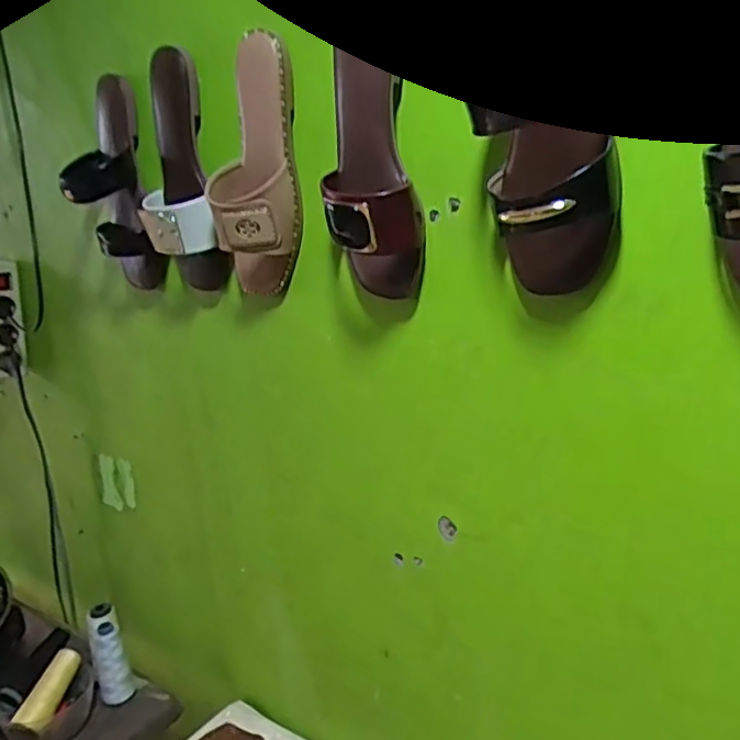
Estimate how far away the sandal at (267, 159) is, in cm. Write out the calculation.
Opposite edges: (246, 32), (267, 297)
Actual size ≈ 25.5 cm
Apparent size = √((267 − 246)² + (297 − 32)²) = 266 px
Focal length ≈ 660 px
Distance = focal length × actual size / apparent size = 660 × 25.5 / 266 = 63.3 cm
